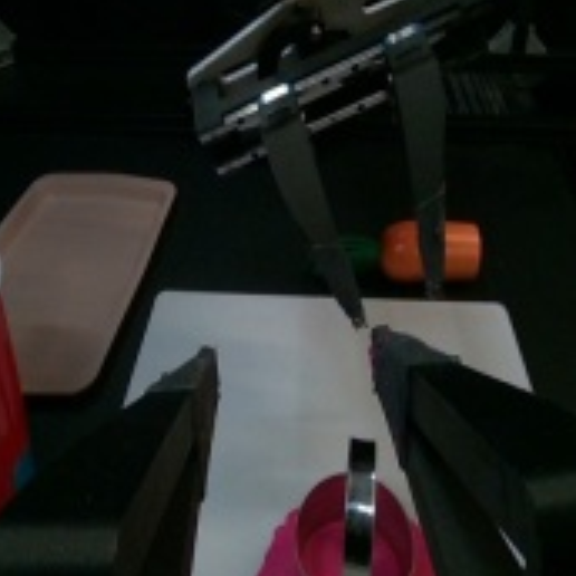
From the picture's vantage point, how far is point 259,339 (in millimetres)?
376

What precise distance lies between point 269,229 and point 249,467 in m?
0.194

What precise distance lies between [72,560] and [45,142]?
57.4cm

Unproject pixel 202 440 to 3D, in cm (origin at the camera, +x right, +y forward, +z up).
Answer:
(-2.1, 12.7, -2.8)

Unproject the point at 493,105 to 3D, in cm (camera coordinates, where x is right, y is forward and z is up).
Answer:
(23.3, 58.8, 15.5)

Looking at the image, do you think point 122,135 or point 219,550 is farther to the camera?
point 122,135

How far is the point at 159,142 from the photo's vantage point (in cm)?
56.6

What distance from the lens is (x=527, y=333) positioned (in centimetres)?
37.8

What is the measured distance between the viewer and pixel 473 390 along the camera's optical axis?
0.340 feet

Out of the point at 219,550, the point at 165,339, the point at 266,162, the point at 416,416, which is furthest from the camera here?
the point at 266,162

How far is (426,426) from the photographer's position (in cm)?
11.2

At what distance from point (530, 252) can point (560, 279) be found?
0.030m

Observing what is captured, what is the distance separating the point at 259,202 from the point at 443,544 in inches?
15.65

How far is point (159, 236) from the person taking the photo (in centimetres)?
44.6

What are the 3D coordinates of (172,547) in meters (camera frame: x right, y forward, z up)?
(-0.024, 0.110, -0.041)

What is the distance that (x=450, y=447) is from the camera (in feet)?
0.332

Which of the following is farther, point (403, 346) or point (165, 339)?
point (165, 339)

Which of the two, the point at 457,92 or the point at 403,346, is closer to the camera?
the point at 403,346

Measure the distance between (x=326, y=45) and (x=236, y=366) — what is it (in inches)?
7.39

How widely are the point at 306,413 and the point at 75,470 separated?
0.257 metres

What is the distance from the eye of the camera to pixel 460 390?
10.4cm

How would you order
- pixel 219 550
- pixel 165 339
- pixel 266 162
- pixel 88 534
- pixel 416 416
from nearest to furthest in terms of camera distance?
pixel 88 534, pixel 416 416, pixel 219 550, pixel 165 339, pixel 266 162

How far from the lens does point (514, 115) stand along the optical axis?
552 millimetres
